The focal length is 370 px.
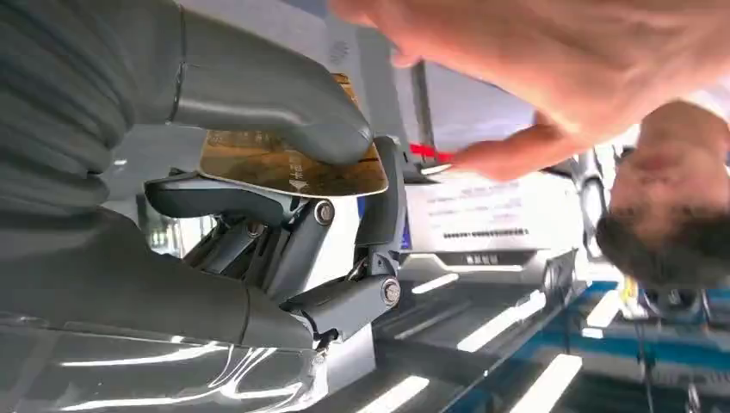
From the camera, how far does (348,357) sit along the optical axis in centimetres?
381.2

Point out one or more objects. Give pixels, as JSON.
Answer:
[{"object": "card", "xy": [293, 164]}]

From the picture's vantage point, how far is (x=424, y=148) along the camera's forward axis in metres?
1.816
